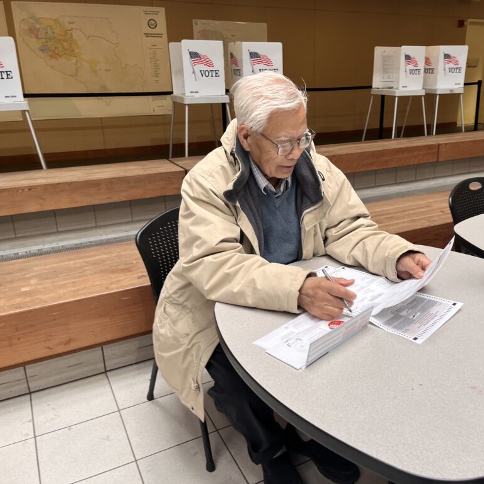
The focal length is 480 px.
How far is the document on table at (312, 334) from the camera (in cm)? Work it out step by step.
Edge pixels: (278, 360), (370, 306)
Actual size: about 26.1 cm
Apparent size = sqrt((370 - 278)^2 + (360 - 306)^2) = 107 px
Distance from the camera = focal length * actual size / apparent size = 480 * 26.1 / 107 = 117.1 cm
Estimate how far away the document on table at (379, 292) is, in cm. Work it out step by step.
Edge pixels: (318, 271), (454, 239)
Actual size: about 38.1 cm
Apparent size = sqrt((454 - 318)^2 + (271 - 239)^2) = 140 px
Distance from the camera = focal length * actual size / apparent size = 480 * 38.1 / 140 = 130.6 cm
